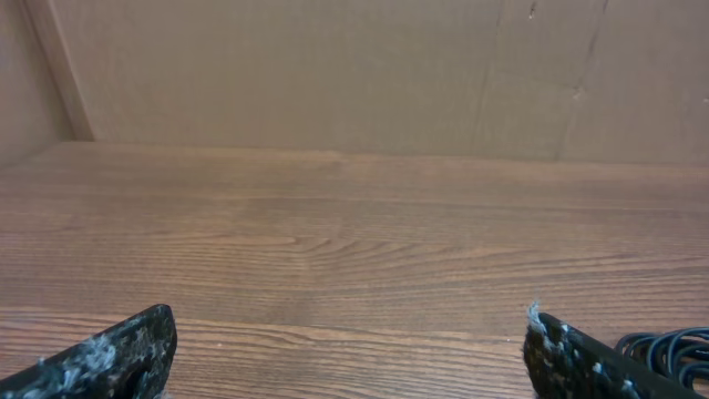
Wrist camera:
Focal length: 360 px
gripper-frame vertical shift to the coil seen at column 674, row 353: 15.1 cm down
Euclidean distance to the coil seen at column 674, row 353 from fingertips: 31.1 cm
